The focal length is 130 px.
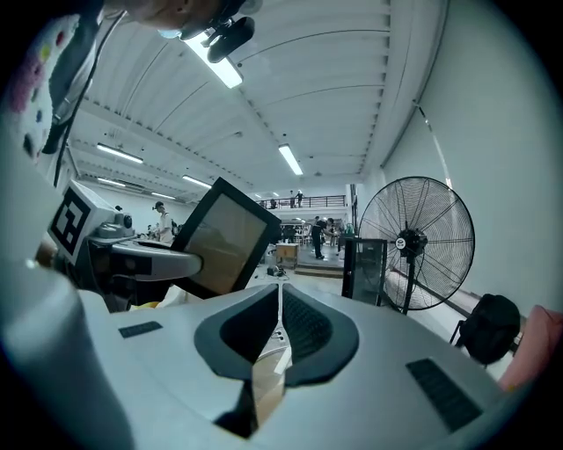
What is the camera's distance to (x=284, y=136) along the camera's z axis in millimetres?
2326

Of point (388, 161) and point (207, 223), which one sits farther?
point (388, 161)

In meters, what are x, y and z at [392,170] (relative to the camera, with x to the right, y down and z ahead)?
(2.060, -0.946, 1.956)

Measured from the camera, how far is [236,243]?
17.3 centimetres

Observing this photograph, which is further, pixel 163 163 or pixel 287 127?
pixel 163 163

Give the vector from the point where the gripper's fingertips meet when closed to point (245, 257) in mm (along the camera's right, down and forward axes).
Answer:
(-43, -3, 71)

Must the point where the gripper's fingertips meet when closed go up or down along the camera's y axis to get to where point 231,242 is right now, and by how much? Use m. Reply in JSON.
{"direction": "up", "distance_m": 0.025}

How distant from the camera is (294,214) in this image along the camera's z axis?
510.9 cm

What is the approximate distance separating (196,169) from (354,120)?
4.266 metres

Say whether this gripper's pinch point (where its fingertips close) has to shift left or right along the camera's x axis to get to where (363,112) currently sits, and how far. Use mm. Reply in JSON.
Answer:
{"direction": "right", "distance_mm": 1287}

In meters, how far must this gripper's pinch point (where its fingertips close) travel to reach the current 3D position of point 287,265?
4.194

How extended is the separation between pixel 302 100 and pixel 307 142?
3.352 ft

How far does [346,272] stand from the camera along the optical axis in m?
1.752

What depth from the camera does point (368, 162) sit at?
8.781 ft

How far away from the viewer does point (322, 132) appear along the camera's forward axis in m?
2.137

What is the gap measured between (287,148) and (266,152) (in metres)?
0.938

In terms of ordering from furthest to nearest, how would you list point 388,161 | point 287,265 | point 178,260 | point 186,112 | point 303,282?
point 287,265 > point 303,282 > point 388,161 > point 186,112 > point 178,260

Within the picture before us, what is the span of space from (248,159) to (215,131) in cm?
117.8

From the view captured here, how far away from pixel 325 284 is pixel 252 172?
3661 mm

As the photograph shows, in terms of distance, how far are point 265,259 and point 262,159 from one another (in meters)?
3.237

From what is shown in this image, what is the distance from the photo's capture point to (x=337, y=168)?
3.459 meters

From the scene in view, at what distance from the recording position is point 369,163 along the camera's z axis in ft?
8.573

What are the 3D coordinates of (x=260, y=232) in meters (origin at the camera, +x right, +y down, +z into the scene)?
(-0.030, 0.017, 0.189)

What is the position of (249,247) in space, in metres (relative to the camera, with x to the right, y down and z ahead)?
(-0.045, 0.037, 0.181)

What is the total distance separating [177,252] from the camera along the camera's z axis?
0.421ft

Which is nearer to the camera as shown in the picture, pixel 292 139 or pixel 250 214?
pixel 250 214

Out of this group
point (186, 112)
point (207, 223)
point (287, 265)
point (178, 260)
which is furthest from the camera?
point (287, 265)
